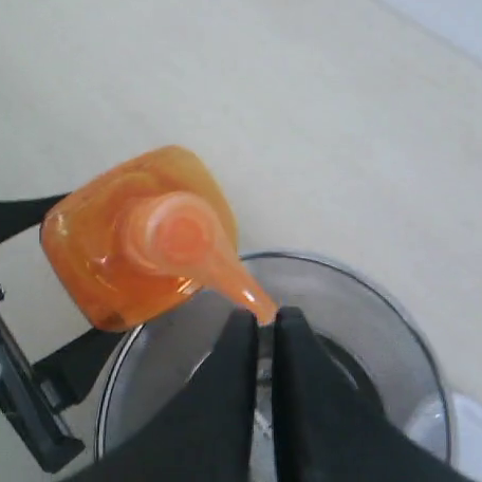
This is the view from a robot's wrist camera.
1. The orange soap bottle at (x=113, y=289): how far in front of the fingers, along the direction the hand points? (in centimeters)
about 11 cm
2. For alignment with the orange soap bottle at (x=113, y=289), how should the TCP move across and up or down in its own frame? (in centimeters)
left: 7 cm, down: 5 cm
